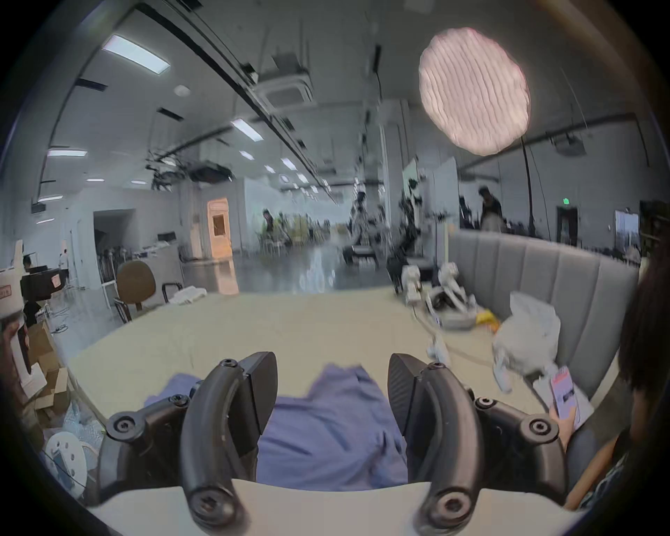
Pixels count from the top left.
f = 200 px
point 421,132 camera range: 18.8ft
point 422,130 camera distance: 18.6ft
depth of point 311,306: 3.4ft
